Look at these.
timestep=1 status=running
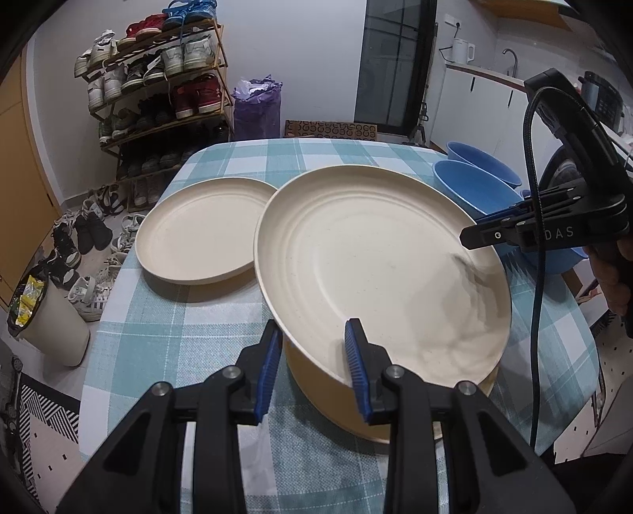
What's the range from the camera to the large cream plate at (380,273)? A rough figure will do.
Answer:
7 inches.
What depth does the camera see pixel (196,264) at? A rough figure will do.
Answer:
10 inches.
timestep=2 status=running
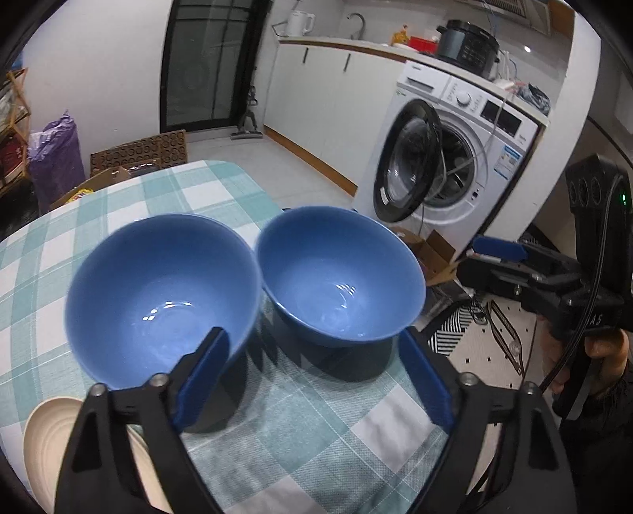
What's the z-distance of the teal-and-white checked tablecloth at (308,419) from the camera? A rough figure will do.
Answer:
8 inches.
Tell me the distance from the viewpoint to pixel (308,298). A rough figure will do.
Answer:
11 inches.
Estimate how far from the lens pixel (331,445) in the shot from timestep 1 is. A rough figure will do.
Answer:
5 inches.
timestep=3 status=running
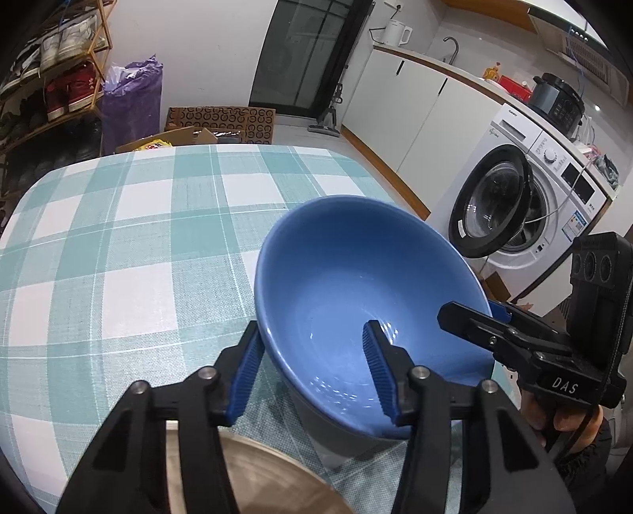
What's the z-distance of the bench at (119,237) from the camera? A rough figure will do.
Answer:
8 inches.
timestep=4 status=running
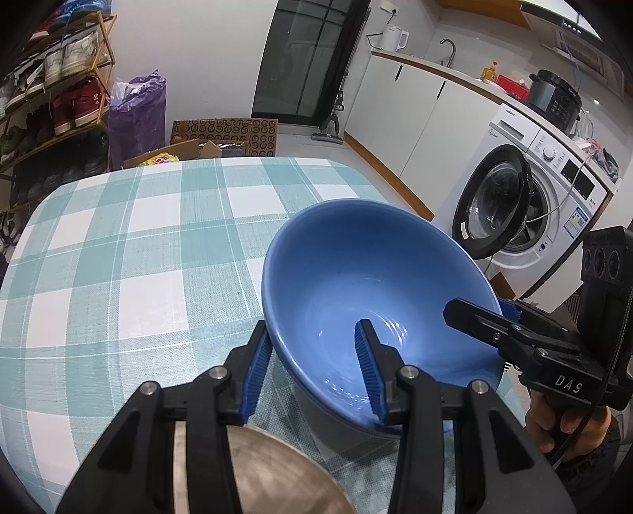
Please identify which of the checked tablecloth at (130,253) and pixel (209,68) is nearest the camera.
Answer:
The checked tablecloth at (130,253).
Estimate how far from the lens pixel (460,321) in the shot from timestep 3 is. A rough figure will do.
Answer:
5 inches.
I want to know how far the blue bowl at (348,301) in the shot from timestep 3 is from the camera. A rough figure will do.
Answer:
8 inches.
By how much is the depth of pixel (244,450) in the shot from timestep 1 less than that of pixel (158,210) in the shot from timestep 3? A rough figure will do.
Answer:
5 inches.
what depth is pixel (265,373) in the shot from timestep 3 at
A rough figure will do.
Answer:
7 inches.
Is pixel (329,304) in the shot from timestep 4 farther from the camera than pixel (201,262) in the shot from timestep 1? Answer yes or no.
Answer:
No.
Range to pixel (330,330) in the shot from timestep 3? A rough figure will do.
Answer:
7 inches.
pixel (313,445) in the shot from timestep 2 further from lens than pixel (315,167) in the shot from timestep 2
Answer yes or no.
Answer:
No.
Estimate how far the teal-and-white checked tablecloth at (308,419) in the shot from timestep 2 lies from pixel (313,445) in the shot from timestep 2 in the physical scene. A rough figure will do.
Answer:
1 inch.
